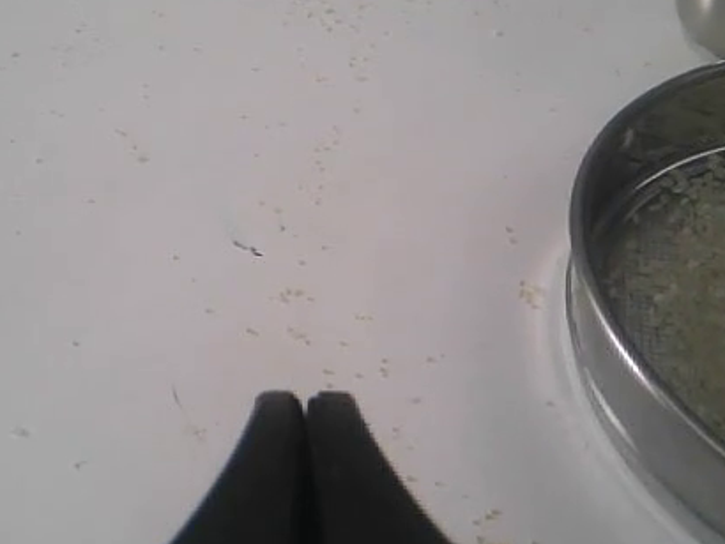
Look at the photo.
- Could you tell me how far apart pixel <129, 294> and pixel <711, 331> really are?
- It's about 0.196 metres.
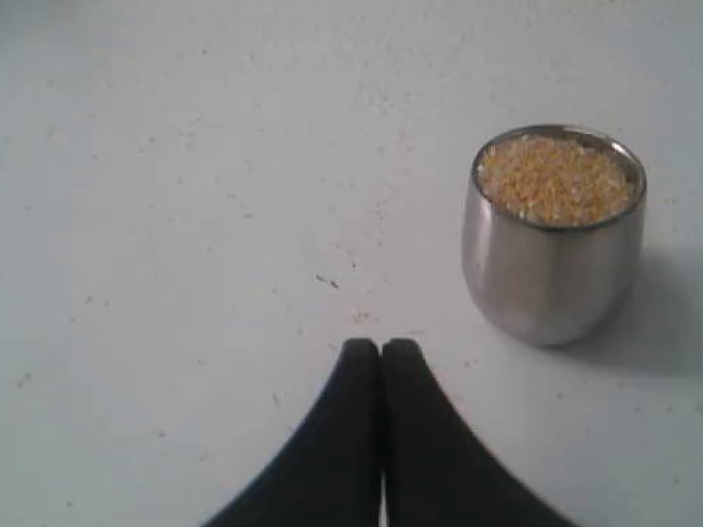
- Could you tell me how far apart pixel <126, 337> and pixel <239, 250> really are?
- It's about 0.072 metres.
